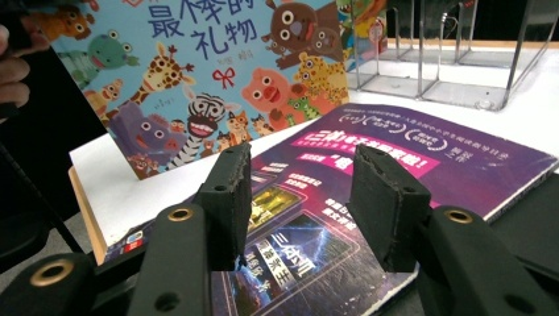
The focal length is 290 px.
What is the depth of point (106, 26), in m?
0.254
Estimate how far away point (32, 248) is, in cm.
33.4
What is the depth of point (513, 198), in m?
0.144
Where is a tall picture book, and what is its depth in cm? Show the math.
Location: (201, 74)
Opposite edges: (82, 89), (347, 89)
Apparent span = 347 - 82 = 265 px
Physical span: about 27.9 cm
Depth = focal length * physical span / apparent span = 290 * 27.9 / 265 = 30.5 cm
